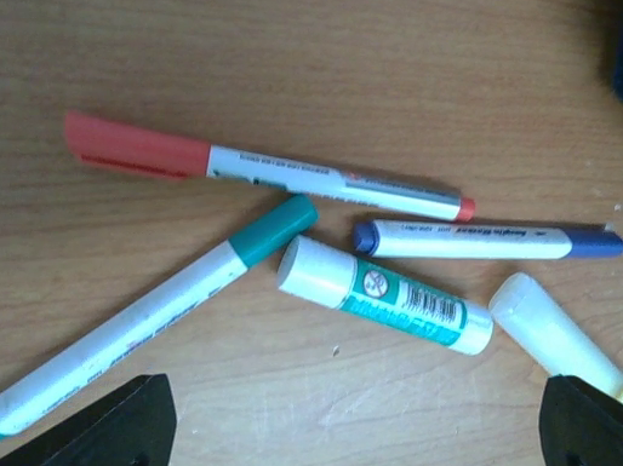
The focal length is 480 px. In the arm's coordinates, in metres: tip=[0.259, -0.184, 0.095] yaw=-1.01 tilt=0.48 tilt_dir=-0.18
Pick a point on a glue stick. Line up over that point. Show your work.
Glue stick: at (316, 272)
Spot straight below the gripper: (282, 310)
Offset right in the picture ≈ 0.008 m
Offset up in the picture ≈ 0.016 m
Picture right, in the arm's axes = (cos(yaw), sin(yaw)) = (cos(-1.01), sin(-1.01)) = (0.532, -0.847)
Picture up, in the arm's axes = (-sin(yaw), cos(yaw)) = (0.847, 0.532)
Move = offset right × picture right + offset up × picture up = 0.008 × (0.532, -0.847) + 0.016 × (0.847, 0.532) = (0.018, 0.002) m
Goal = tip + move = (0.259, -0.184) + (0.018, 0.002) = (0.277, -0.182) m
Length of the move = √(0.018² + 0.002²) = 0.018 m
Already lined up (within 0.02 m)? 0.018 < 0.02, so yes
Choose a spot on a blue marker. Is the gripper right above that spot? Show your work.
Blue marker: at (376, 237)
Spot straight below the gripper: (282, 310)
Offset right in the picture ≈ 0.032 m
Offset up in the picture ≈ 0.026 m
Picture right, in the arm's axes = (cos(yaw), sin(yaw)) = (cos(-1.01), sin(-1.01)) = (0.532, -0.847)
Picture up, in the arm's axes = (-sin(yaw), cos(yaw)) = (0.847, 0.532)
Move = offset right × picture right + offset up × picture up = 0.032 × (0.532, -0.847) + 0.026 × (0.847, 0.532) = (0.039, -0.013) m
Goal = tip + move = (0.259, -0.184) + (0.039, -0.013) = (0.298, -0.197) m
Length of the move = √(0.039² + (-0.013)²) = 0.041 m
Lined up (within 0.02 m)? 0.041 ≥ 0.02, so no
